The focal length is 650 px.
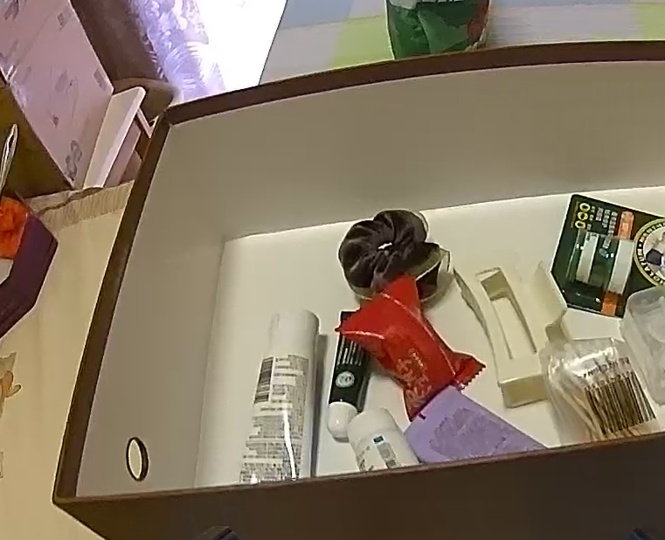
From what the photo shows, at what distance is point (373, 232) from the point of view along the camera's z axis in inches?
15.00

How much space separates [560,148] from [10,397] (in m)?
0.758

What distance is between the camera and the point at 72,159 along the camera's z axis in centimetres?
115.4

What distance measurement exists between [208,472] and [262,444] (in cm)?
4.1

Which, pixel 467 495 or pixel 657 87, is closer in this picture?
pixel 467 495

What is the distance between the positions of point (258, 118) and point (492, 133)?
14.0cm

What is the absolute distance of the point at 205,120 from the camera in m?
0.381

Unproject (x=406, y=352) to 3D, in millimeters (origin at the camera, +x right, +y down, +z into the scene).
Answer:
(37, 42, 327)

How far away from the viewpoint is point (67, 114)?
1.161 metres

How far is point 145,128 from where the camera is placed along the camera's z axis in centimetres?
142.3

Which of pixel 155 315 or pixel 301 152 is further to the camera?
pixel 301 152

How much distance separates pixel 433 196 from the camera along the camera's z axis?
0.424 meters

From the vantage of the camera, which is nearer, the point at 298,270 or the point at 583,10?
the point at 298,270

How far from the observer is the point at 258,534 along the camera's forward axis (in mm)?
231

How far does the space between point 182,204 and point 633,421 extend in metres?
0.280

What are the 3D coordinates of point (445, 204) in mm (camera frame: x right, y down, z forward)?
(74, -45, 428)

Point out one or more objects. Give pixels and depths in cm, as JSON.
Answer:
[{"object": "brown box", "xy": [536, 529], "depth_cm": 23.5}, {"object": "white tube", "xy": [282, 398], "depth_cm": 33.5}, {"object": "green card", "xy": [610, 250], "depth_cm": 34.1}, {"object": "red packet", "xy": [413, 346], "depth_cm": 32.8}, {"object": "dark scrunchie", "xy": [383, 250], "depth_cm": 37.1}]

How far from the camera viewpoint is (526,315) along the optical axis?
330 millimetres
